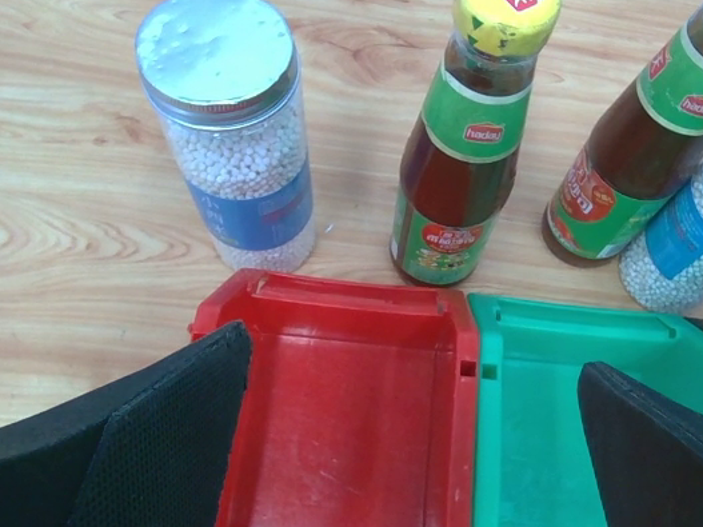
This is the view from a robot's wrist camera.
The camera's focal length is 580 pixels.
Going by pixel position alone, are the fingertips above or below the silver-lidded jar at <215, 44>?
below
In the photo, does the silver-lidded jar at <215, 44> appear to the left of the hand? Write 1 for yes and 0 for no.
1
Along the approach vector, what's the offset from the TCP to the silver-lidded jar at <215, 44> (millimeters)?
approx. 120 mm
